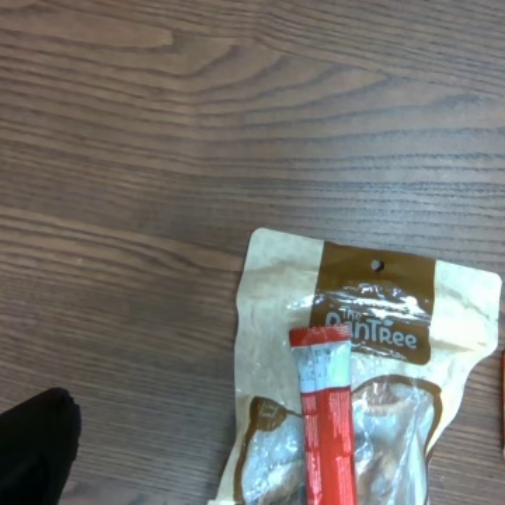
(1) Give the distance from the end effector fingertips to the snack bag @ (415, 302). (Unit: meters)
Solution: about 0.180m
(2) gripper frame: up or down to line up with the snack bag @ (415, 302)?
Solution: down
